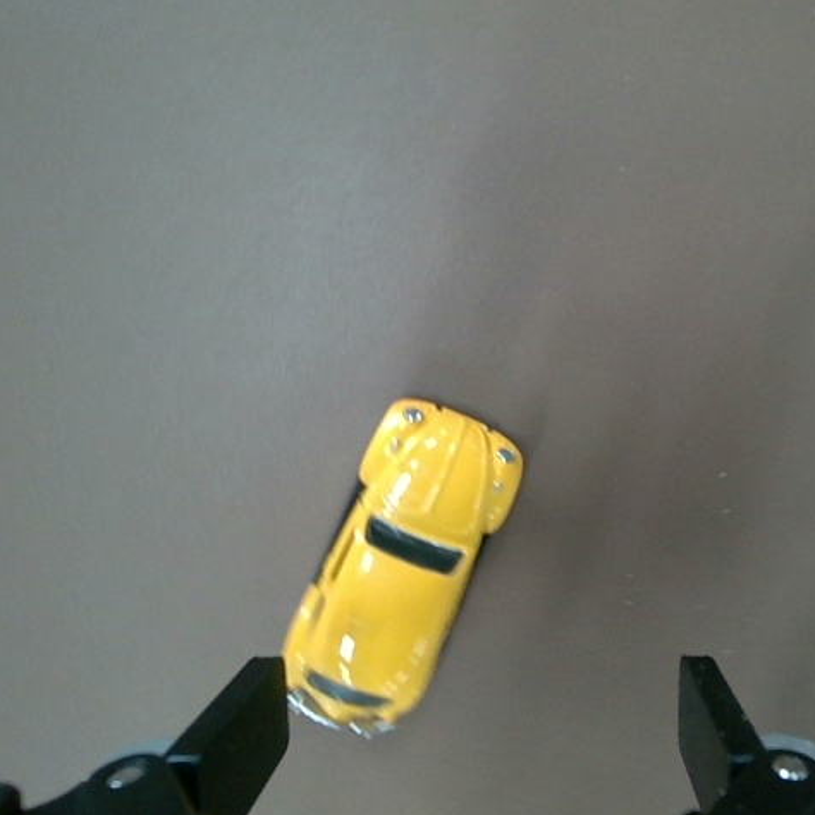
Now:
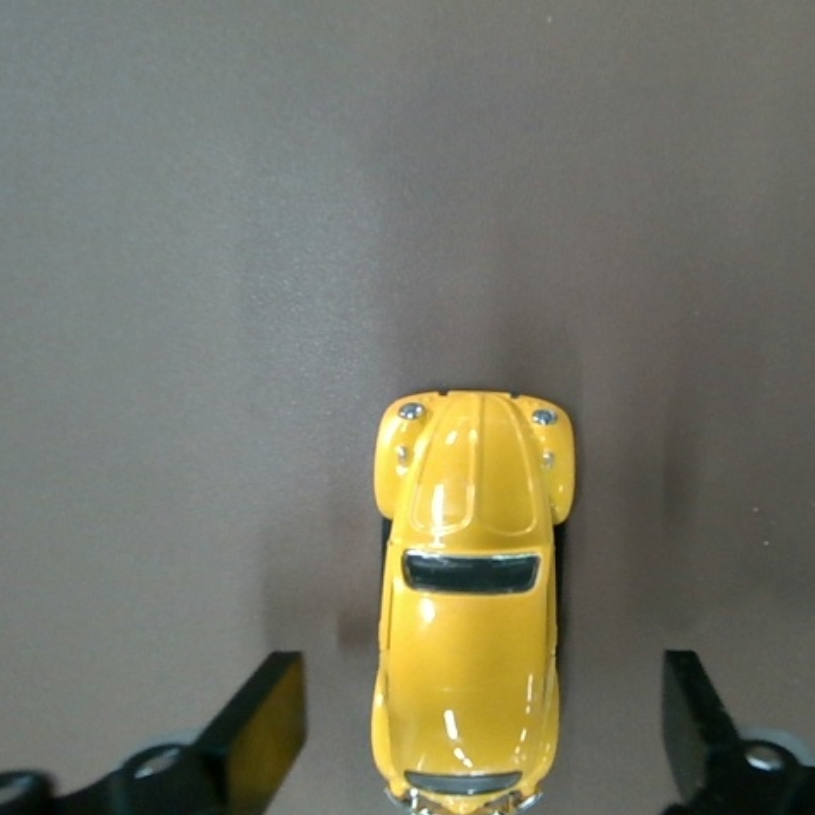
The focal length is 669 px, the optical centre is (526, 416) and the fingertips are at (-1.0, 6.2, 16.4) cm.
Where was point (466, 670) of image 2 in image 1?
[379, 615]
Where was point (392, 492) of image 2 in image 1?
[376, 468]
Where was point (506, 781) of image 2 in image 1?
[373, 703]
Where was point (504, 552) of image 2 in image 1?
[440, 541]
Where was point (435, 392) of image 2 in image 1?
[433, 405]
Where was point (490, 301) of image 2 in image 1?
[499, 352]
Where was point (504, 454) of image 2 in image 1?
[467, 471]
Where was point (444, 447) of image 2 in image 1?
[424, 449]
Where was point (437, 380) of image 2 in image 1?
[437, 394]
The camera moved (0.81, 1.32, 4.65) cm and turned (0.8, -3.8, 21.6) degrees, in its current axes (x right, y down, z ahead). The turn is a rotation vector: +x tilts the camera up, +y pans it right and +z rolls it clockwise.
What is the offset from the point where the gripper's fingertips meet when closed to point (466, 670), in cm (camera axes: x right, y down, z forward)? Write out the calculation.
Same point in image 1: (379, 615)
Lens distortion: small
With the camera's turn undone = (379, 615) rotated by (-0.8, 3.8, -21.6) degrees = (508, 655)
Shift in x = 508 − 466 = 42 px
Pixels from centre = 508 − 526 = -18 px
Depth = (focal length × move right − pixels from centre × move ahead) ÷ shift = (669 × 0.81 − (-18) × 4.65) ÷ 42 = (541.89 − (-83.7)) ÷ 42 = 625.59 ÷ 42 = 14.9 cm
Right of the camera = (x − centre x) × depth ÷ focal length = (466 − 526) × 14.9 ÷ 669 = -1.3 cm
Down from the camera = (y − centre y) × depth ÷ focal length = (670 − 416) × 14.9 ÷ 669 = 5.7 cm
Offset = (right, down, depth) − fingertips = (-1.3, 5.7, 14.9) − (-1.0, 6.2, 16.4) = (-0.3, -0.5, -1.5) cm
Between the fingers? yes
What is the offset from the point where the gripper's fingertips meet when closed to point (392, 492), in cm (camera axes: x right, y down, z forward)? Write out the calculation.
Same point in image 1: (376, 468)
Lens distortion: small
With the camera's turn undone = (376, 468) rotated by (-0.8, 3.8, -21.6) degrees = (452, 519)
Shift in x = 452 − 392 = 60 px
Pixels from centre = 452 − 526 = -74 px
Depth = (focal length × move right − pixels from centre × move ahead) ÷ shift = (669 × 0.81 − (-74) × 4.65) ÷ 60 = (541.89 − (-344.1)) ÷ 60 = 885.99 ÷ 60 = 14.8 cm
Right of the camera = (x − centre x) × depth ÷ focal length = (392 − 526) × 14.8 ÷ 669 = -3.0 cm
Down from the camera = (y − centre y) × depth ÷ focal length = (492 − 416) × 14.8 ÷ 669 = 1.7 cm
Offset = (right, down, depth) − fingertips = (-3.0, 1.7, 14.8) − (-1.0, 6.2, 16.4) = (-2.0, -4.5, -1.6) cm
Between the fingers? no
